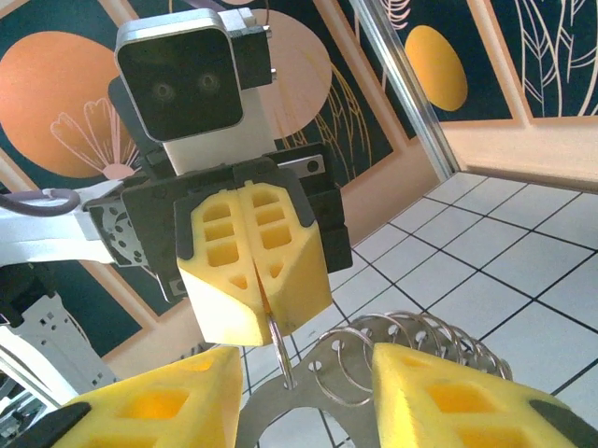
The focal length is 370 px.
> How far away from the viewer does pixel (x=47, y=159) sit? Give it in centimetres.
70.0 cm
> What distance is pixel (x=163, y=338) from the camera at? Give it in centimetres.
84.5 cm
> What depth would a depth sensor at the camera report for pixel (x=517, y=281)? Give it in centimetres.
48.4 cm
> How much distance separates the camera from pixel (x=512, y=348)? Give it in centimetres.
41.1 cm
> How far off is pixel (x=517, y=281) from pixel (x=108, y=297)? Give it in centimetres.
76.7 cm
> distance pixel (x=413, y=81) and pixel (x=512, y=348)
Give it in centimetres.
59.7 cm
> Calculate the distance from pixel (x=163, y=338) to pixel (x=105, y=249). Give it in centimetres.
62.1 cm
